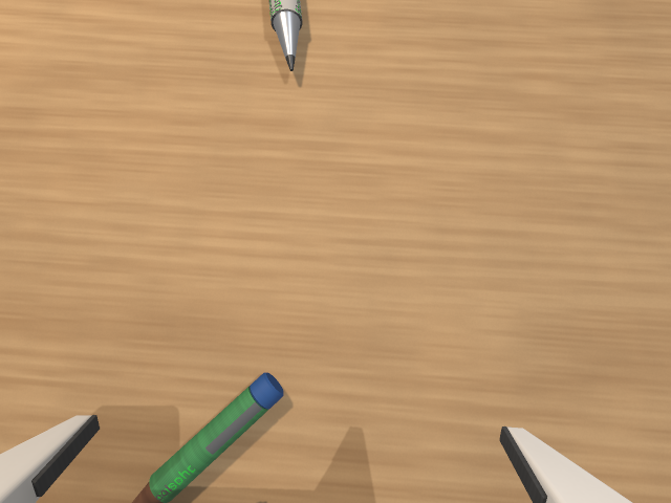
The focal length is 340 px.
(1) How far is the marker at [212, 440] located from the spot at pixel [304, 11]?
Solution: 24.0 centimeters.
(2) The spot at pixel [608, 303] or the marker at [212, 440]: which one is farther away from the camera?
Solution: The spot at pixel [608, 303].
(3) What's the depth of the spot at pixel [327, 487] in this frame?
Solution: 15.9 centimeters.
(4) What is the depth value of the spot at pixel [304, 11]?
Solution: 21.0 centimeters.
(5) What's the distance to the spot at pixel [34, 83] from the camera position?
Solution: 20.3 centimeters.
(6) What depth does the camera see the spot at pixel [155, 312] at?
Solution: 17.6 centimeters.
